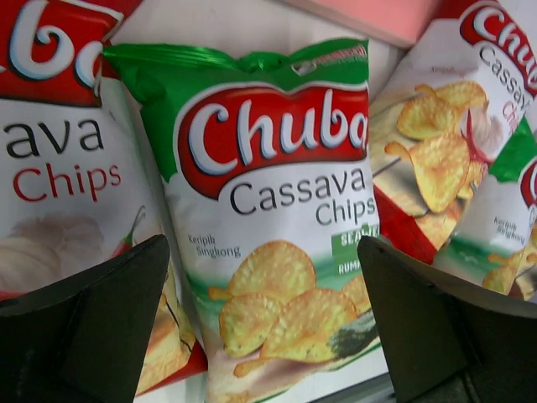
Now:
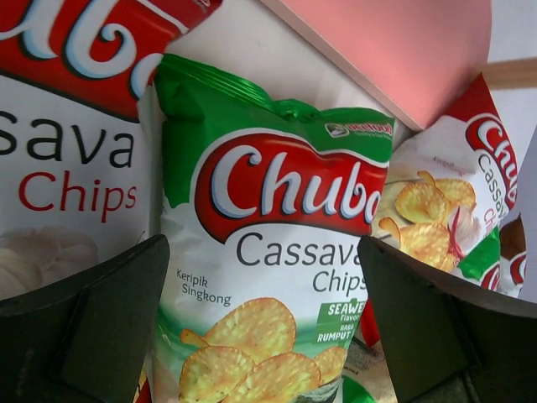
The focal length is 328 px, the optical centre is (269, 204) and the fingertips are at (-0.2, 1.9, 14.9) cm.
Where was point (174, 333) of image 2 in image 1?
[203, 293]
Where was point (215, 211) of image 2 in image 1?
[201, 173]
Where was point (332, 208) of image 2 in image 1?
[313, 141]
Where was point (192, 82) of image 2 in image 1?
[148, 63]
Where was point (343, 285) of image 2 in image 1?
[349, 214]
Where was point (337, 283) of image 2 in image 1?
[342, 213]
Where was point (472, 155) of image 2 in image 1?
[472, 51]
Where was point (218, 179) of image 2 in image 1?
[195, 143]
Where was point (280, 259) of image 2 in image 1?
[276, 202]
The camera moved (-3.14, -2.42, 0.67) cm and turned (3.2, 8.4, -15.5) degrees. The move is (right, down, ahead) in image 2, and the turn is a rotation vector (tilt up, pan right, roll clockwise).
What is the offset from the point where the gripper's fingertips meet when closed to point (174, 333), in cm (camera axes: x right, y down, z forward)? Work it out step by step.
Match in image 1: (203, 293)
Lens distortion: small
With the camera's turn undone = (203, 293) rotated by (-3.2, -8.4, 15.5) degrees = (124, 288)
Disparity in x = 124 - 174 = -50 px
Pixels from centre = 124 - 269 = -145 px
Depth = (focal length * move right - pixels from centre * move ahead) / disparity = (328 * (-3.14) - (-145) * 0.67) / (-50) = (-1029.92 - (-97.15)) / (-50) = -932.77 / (-50) = 18.7 cm
Right of the camera = (x - centre x) * depth / focal length = (174 - 269) * 18.7 / 328 = -5.4 cm
Down from the camera = (y - centre y) * depth / focal length = (333 - 204) * 18.7 / 328 = 7.4 cm
Offset = (right, down, depth) - fingertips = (-5.4, 7.4, 18.7) - (-0.2, 1.9, 14.9) = (-5.2, 5.5, 3.8) cm
Between the fingers? no
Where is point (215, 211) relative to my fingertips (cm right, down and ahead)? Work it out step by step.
Match in image 1: (201, 173)
Lens distortion: small
With the camera's turn undone = (201, 173) rotated by (-3.2, -8.4, 15.5) degrees = (159, 166)
Disparity in x = 159 - 215 = -56 px
Pixels from centre = 159 - 269 = -110 px
Depth = (focal length * move right - pixels from centre * move ahead) / disparity = (328 * (-3.14) - (-110) * 0.67) / (-56) = (-1029.92 - (-73.7)) / (-56) = -956.22 / (-56) = 17.1 cm
Right of the camera = (x - centre x) * depth / focal length = (215 - 269) * 17.1 / 328 = -2.8 cm
Down from the camera = (y - centre y) * depth / focal length = (211 - 204) * 17.1 / 328 = 0.4 cm
Offset = (right, down, depth) - fingertips = (-2.8, 0.4, 17.1) - (-0.2, 1.9, 14.9) = (-2.6, -1.5, 2.2) cm
Between the fingers? no
